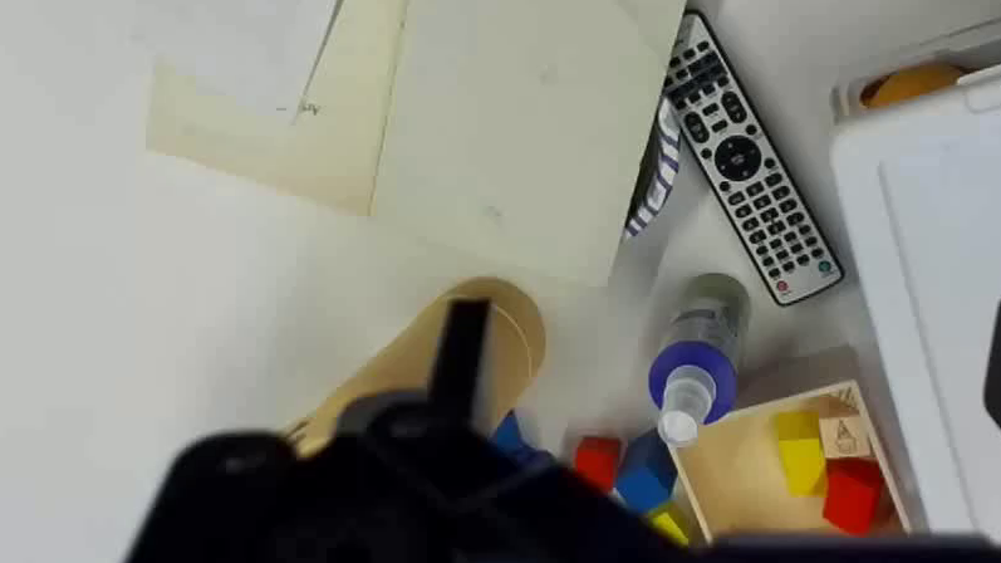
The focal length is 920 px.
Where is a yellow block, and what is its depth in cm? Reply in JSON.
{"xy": [800, 448], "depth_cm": 61.6}
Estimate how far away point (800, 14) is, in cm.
58.6
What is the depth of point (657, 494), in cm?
62.4
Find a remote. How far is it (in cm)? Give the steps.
Pixel: (727, 140)
Opposite edges: (675, 43), (813, 293)
Apparent size = sqrt((813 - 675)^2 + (293 - 43)^2) = 286 px
Physical size ≈ 18.7 cm
Distance from the camera = focal length * physical size / apparent size = 920 * 18.7 / 286 = 60.2 cm
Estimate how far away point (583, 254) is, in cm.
60.3
